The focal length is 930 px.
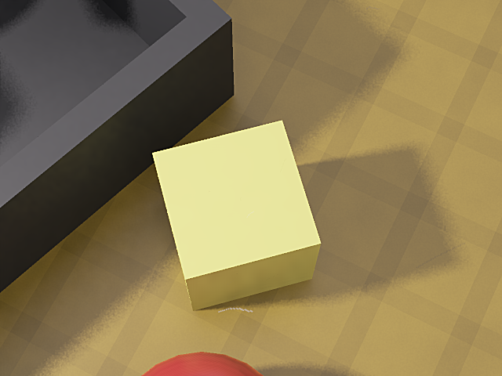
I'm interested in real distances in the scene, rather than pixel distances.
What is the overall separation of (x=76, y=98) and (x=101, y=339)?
0.402ft

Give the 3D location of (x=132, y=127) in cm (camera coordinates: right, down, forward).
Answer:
(-5.2, -2.7, 40.7)

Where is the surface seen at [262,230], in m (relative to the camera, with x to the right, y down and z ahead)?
(0.005, 0.018, 0.385)

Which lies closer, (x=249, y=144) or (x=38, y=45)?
(x=249, y=144)

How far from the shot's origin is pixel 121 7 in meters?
0.47

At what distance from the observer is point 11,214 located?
38.2 centimetres

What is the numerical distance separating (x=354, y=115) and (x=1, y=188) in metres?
0.18

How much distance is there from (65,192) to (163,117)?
57mm

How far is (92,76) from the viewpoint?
1.544 feet

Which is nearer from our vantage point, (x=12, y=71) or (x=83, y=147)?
(x=83, y=147)

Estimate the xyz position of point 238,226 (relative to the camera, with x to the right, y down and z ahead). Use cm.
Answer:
(-0.5, 1.6, 38.6)

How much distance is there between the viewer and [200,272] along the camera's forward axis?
1.244ft

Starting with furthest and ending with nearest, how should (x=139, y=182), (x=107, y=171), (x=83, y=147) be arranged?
(x=139, y=182)
(x=107, y=171)
(x=83, y=147)

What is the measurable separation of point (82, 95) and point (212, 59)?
8.4 cm

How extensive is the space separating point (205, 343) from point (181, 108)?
0.358 feet

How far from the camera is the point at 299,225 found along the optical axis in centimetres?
38.6

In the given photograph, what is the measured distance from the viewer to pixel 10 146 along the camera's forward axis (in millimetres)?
457

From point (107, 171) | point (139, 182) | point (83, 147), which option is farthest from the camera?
point (139, 182)

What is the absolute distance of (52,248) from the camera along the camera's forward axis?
442 mm

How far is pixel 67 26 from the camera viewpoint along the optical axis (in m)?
0.48

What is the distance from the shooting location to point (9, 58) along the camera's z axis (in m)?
0.47

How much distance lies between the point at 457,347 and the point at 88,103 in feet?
0.65

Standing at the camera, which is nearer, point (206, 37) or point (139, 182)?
point (206, 37)
